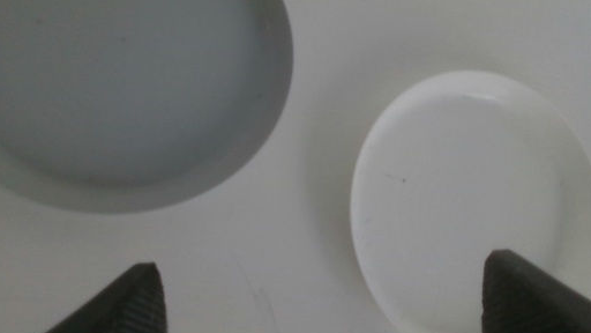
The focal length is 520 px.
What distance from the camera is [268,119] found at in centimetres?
30.9

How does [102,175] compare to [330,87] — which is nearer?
[102,175]

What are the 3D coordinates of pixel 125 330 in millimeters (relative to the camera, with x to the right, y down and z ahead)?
(-31, 29, 96)

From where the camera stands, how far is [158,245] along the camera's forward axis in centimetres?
27.9

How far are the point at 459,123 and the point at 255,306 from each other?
183 millimetres

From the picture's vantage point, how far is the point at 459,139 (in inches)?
13.78

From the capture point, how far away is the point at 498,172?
13.95 inches

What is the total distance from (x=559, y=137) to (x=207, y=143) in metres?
0.256

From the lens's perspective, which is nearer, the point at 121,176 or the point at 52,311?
the point at 52,311

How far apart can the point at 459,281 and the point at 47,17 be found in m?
0.284

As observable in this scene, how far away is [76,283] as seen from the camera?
264 millimetres

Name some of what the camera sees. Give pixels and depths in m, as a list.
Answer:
- white bowl [478,213]: 0.343 m
- grey-blue bowl [116,68]: 0.289 m

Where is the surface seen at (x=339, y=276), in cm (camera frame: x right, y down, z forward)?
(2.6, 6.5, 30.6)

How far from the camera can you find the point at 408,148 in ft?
1.102

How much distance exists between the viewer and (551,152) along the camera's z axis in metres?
0.373

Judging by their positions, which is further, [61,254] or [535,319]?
[61,254]

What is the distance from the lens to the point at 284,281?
0.969ft

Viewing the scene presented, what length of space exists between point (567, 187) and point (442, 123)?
0.359 ft
